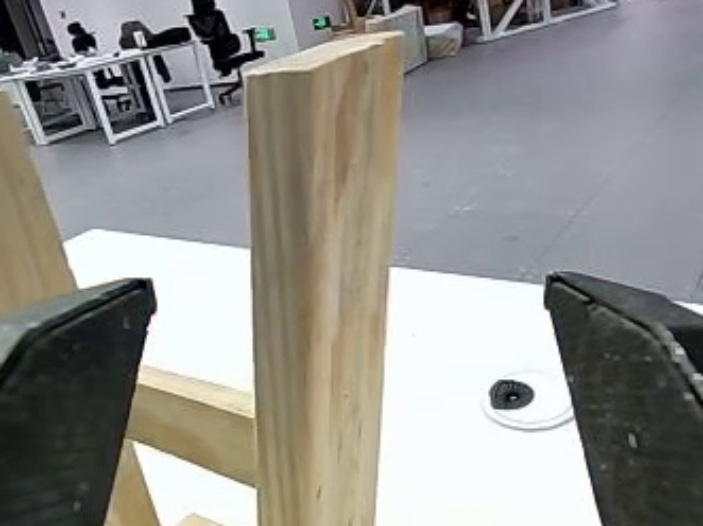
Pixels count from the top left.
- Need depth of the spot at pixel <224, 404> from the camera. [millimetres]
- Somewhere near 189 mm.
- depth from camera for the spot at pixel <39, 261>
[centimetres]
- I'd estimate 19.1 cm.
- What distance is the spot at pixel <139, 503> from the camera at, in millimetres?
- The camera is 256 mm from the spot at pixel <139, 503>.
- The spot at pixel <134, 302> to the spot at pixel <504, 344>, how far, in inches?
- It's about 14.2 in.
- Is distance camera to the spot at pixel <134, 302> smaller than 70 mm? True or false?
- false
